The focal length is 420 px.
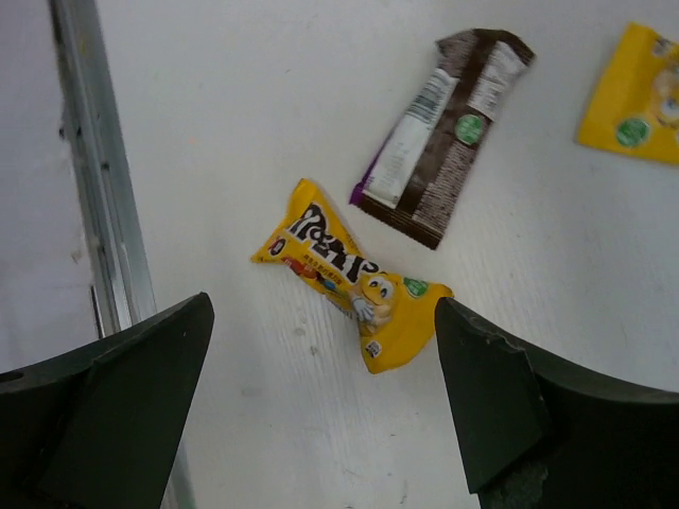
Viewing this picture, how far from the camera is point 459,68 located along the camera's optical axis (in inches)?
9.42

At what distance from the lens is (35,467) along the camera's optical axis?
6.6cm

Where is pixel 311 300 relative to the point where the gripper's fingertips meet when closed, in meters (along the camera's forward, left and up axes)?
(0.123, 0.012, -0.009)

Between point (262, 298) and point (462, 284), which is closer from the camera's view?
point (462, 284)

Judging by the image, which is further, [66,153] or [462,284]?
[66,153]

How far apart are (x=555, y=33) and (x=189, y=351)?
0.28m

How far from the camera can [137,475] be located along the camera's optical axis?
0.10 meters

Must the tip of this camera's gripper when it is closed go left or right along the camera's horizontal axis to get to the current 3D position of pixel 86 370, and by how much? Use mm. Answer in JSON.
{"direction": "left", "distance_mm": 43}

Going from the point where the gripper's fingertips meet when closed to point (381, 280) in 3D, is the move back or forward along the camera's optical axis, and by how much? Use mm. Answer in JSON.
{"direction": "forward", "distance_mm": 74}

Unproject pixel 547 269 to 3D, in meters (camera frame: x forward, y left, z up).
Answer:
(0.246, -0.124, -0.005)

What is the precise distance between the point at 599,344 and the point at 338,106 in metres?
0.22

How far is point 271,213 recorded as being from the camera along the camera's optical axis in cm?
28.1

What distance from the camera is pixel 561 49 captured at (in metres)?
0.25

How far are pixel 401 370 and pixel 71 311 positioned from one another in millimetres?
242

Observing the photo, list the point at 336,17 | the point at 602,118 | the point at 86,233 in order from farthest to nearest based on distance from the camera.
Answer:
1. the point at 86,233
2. the point at 336,17
3. the point at 602,118

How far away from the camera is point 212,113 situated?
11.56 inches

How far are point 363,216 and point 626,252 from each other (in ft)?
0.51

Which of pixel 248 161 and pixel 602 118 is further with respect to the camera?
pixel 248 161

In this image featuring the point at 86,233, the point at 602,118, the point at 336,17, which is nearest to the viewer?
the point at 602,118

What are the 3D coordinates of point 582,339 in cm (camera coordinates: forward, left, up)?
(24.0, -14.2, -4.6)

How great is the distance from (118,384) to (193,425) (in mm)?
220

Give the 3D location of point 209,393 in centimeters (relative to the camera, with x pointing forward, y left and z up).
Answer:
(28.2, 8.9, -9.1)

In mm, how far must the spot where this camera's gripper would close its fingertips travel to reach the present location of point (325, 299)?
122

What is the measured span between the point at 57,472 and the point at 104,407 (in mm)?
15

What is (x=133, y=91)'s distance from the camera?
30.7 cm

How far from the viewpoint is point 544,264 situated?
246 mm

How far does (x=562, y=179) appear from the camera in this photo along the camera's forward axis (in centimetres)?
24.7
